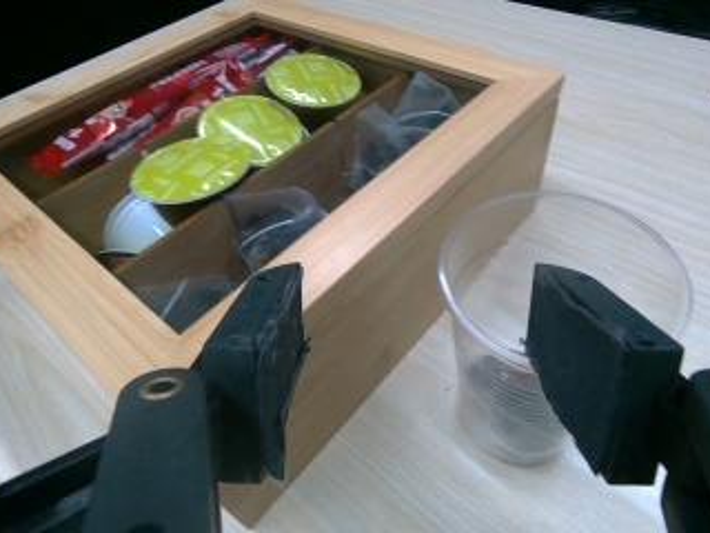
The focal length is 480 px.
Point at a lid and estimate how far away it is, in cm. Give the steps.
Pixel: (311, 81)
Opposite edges: (267, 81), (360, 81)
Size in the image = 360 - 267 = 93 px
Actual size ≈ 5.2 cm
Distance from the camera = focal length × actual size / size in the image = 480 × 5.2 / 93 = 26.8 cm
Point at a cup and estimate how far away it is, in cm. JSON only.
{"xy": [566, 229], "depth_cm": 16.9}
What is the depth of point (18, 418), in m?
0.227
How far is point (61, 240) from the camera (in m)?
0.176
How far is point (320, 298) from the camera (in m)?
0.151
